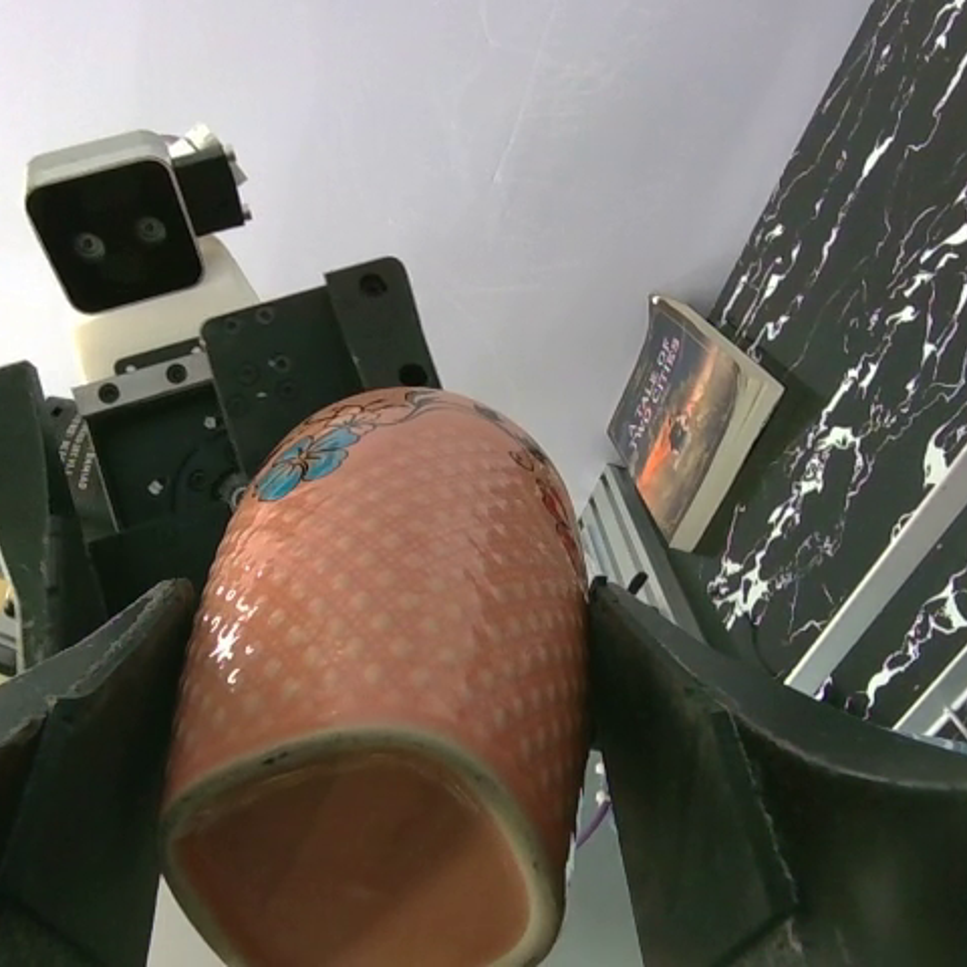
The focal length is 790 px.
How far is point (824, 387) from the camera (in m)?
0.51
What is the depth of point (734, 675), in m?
0.09
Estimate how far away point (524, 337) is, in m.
0.75
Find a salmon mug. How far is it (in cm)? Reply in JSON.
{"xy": [377, 760], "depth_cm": 10.0}
